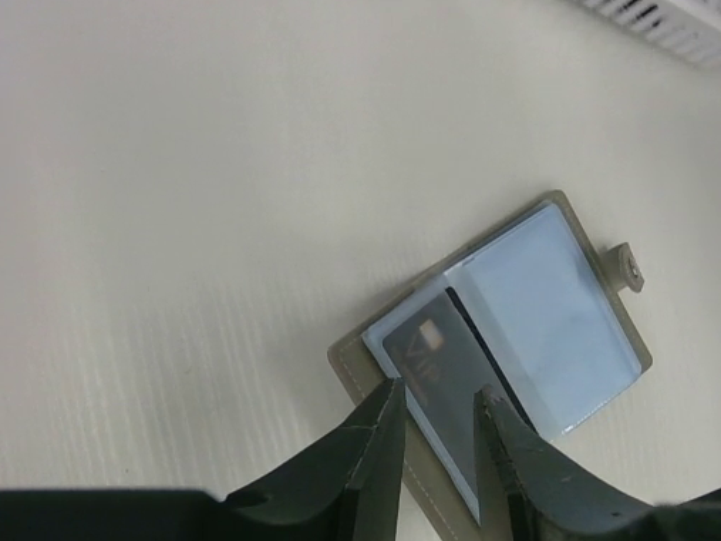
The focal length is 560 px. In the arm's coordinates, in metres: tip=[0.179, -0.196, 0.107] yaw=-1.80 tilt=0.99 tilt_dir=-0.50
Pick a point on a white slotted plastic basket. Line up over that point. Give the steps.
White slotted plastic basket: pixel (704, 23)
Where the gripper would land: (353, 386)
Gap right in the picture ≈ 0.169 m
Gap up in the picture ≈ 0.179 m
Picture right, in the arm's axes = (cos(yaw), sin(yaw)) = (cos(-1.80), sin(-1.80)) = (-0.227, -0.974)
Picture up, in the arm's axes = (-sin(yaw), cos(yaw)) = (0.974, -0.227)
Move = gap right * picture right + gap up * picture up = 0.169 * (-0.227, -0.974) + 0.179 * (0.974, -0.227) = (0.136, -0.205) m
Target = tip + move = (0.179, -0.196) + (0.136, -0.205) = (0.315, -0.401) m
Distance to move = sqrt(0.136^2 + (-0.205)^2) = 0.246 m
Lined up already (within 0.02 m)? 0.246 >= 0.02, so no
